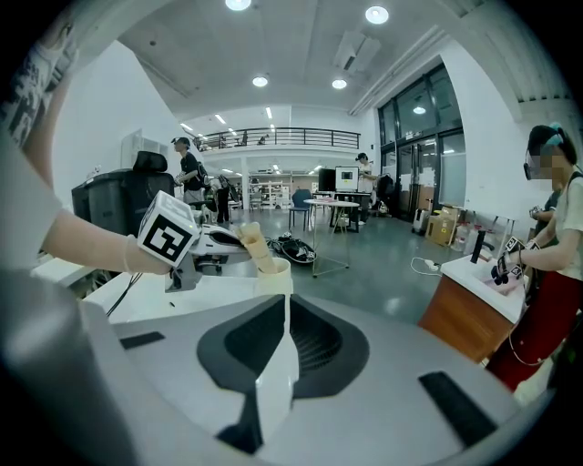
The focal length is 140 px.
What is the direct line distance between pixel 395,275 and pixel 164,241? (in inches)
66.2 inches.

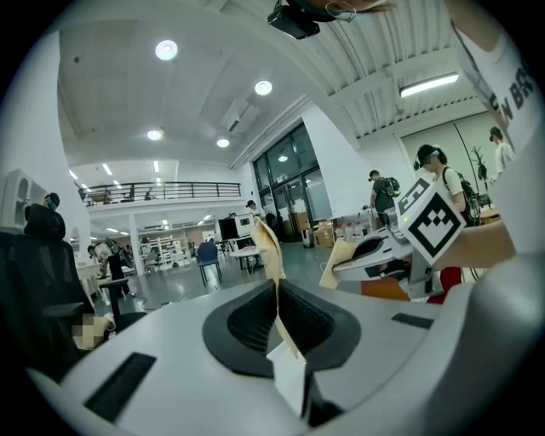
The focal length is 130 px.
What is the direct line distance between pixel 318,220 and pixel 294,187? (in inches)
63.8 inches.

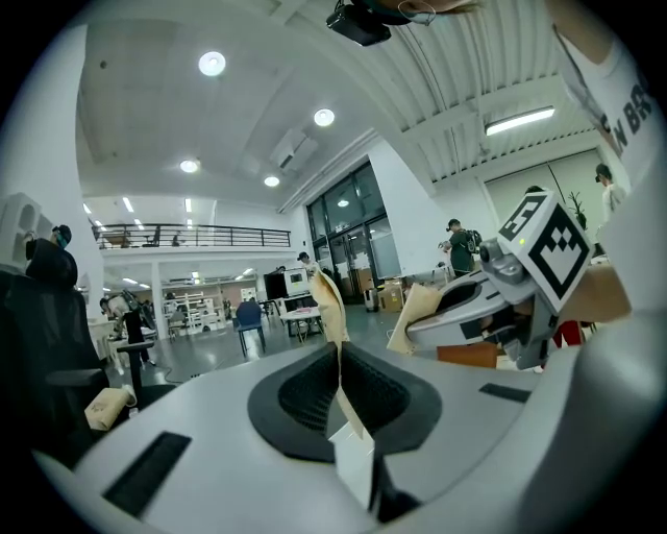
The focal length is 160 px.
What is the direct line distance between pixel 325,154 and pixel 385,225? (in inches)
128.7 inches.

